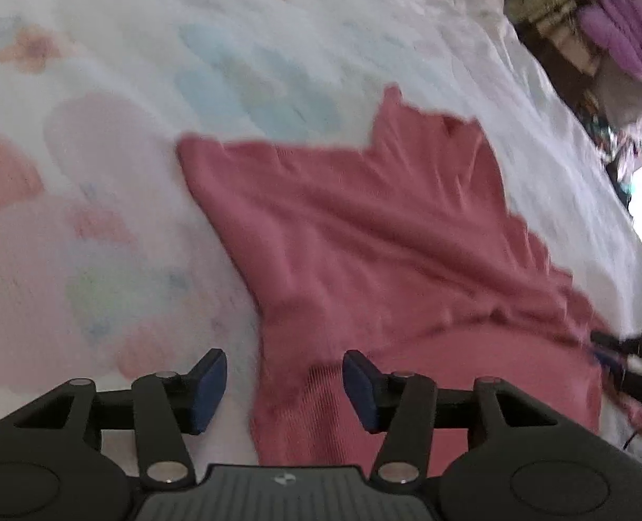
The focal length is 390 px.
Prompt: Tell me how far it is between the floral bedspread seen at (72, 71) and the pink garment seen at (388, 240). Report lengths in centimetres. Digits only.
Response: 25.2

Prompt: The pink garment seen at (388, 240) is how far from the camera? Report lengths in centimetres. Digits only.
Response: 26.4

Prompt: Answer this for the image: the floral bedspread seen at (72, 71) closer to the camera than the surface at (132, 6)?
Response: Yes.

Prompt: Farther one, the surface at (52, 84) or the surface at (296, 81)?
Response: surface at (296, 81)

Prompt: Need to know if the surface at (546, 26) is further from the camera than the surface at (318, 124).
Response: Yes.

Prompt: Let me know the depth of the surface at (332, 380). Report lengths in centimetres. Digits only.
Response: 18.2

